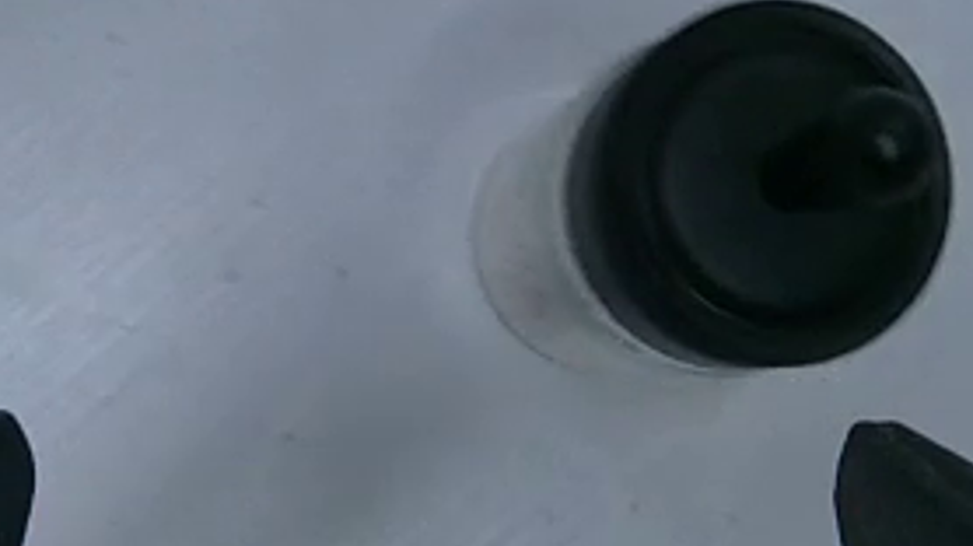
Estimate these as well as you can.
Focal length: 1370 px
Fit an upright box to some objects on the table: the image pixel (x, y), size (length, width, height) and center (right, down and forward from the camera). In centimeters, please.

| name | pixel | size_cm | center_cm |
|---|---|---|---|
| white cylindrical container | [764, 183] | [5.7, 5.4, 14.6] | [3.8, -1.1, 25.4] |

